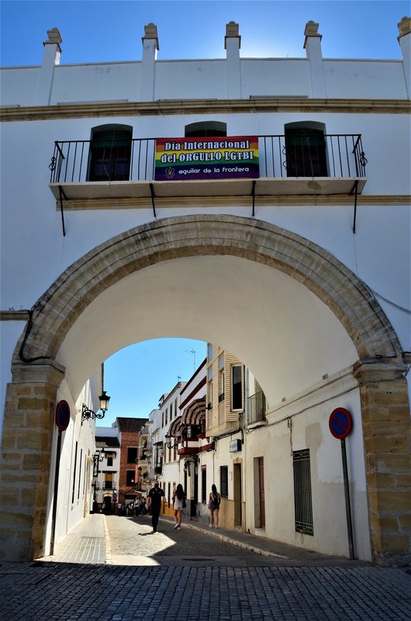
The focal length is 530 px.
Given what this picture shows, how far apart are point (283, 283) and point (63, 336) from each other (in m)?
3.90

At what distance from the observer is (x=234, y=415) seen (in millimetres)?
18156

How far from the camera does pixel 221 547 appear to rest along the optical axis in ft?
37.5

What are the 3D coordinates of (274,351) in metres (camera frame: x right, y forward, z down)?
(1.54, 11.88, 0.91)

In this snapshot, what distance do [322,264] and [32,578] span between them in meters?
6.03

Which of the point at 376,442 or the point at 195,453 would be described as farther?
the point at 195,453

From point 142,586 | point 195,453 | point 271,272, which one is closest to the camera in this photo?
point 142,586

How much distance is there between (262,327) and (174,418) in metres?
23.9

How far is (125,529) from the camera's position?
16.8m

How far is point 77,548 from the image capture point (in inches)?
363

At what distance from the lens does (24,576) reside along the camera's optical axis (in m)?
6.29

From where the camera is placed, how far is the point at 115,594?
5.50m

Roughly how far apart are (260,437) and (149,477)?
33.7 m

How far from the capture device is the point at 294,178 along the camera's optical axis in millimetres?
8641

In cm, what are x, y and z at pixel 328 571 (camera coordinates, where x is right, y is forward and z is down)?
(155, 664, 328)

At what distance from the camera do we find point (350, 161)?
9.35 metres

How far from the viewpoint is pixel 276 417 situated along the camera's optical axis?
13.0 meters

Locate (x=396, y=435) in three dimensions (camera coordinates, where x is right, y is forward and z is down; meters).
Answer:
(2.73, 7.55, 1.78)

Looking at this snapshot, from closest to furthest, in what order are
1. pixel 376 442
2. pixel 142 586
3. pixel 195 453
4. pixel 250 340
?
1. pixel 142 586
2. pixel 376 442
3. pixel 250 340
4. pixel 195 453

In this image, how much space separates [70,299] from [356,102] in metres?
6.16

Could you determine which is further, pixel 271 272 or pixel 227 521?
pixel 227 521

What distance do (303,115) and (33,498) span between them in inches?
306

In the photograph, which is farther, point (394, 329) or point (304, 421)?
point (304, 421)
